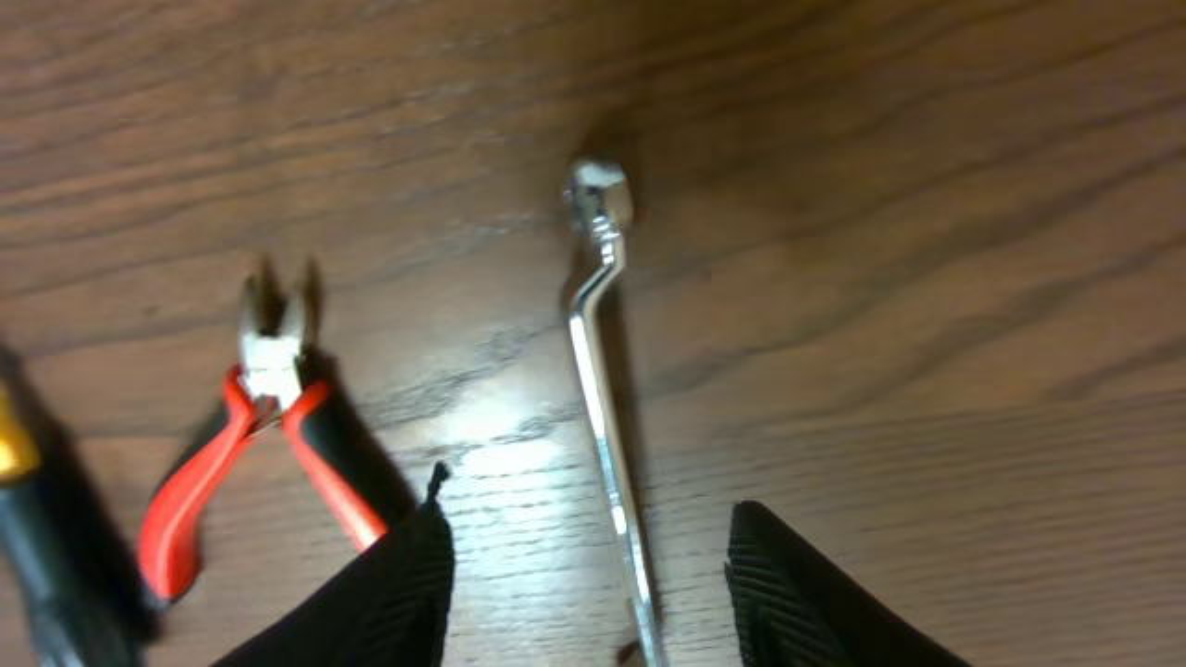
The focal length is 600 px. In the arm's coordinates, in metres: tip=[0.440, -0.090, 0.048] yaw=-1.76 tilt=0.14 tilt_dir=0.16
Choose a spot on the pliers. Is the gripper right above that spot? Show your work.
Pliers: at (273, 395)
Spot straight below the gripper: (600, 405)
Gap right in the image ≈ -0.082 m
Gap up in the image ≈ 0.002 m
Image right, in the arm's axes = (cos(yaw), sin(yaw)) = (cos(-1.76), sin(-1.76)) = (-0.188, -0.982)
Image up, in the arm's axes = (-sin(yaw), cos(yaw)) = (0.982, -0.188)
Move = gap right · image right + gap up · image up = -0.082 · (-0.188, -0.982) + 0.002 · (0.982, -0.188) = (0.017, 0.080) m
New position = tip + move = (0.440, -0.090) + (0.017, 0.080) = (0.457, -0.010) m
Length of the move = √(0.017² + 0.080²) = 0.082 m
Lined up (within 0.02 m)? 0.082 ≥ 0.02, so no
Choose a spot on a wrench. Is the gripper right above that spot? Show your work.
Wrench: at (599, 202)
Spot straight below the gripper: (600, 405)
Gap right in the image ≈ -0.001 m
Gap up in the image ≈ 0.050 m
Image right, in the arm's axes = (cos(yaw), sin(yaw)) = (cos(-1.76), sin(-1.76)) = (-0.188, -0.982)
Image up, in the arm's axes = (-sin(yaw), cos(yaw)) = (0.982, -0.188)
Move = gap right · image right + gap up · image up = -0.001 · (-0.188, -0.982) + 0.050 · (0.982, -0.188) = (0.049, -0.008) m
New position = tip + move = (0.440, -0.090) + (0.049, -0.008) = (0.489, -0.098) m
Length of the move = √(0.049² + (-0.008)²) = 0.050 m
Lined up (within 0.02 m)? 0.050 ≥ 0.02, so no
